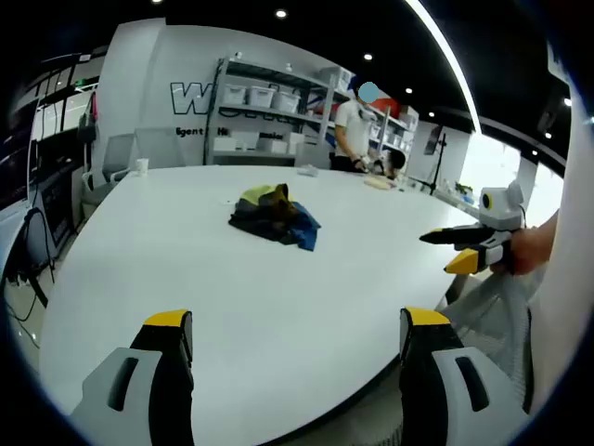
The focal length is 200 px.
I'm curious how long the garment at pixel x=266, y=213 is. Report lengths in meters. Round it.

Best guess, 0.23 meters.

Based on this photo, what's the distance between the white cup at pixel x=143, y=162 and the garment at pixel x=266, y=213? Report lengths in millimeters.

They're about 750 millimeters apart.

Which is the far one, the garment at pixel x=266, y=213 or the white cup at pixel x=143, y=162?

I think the white cup.

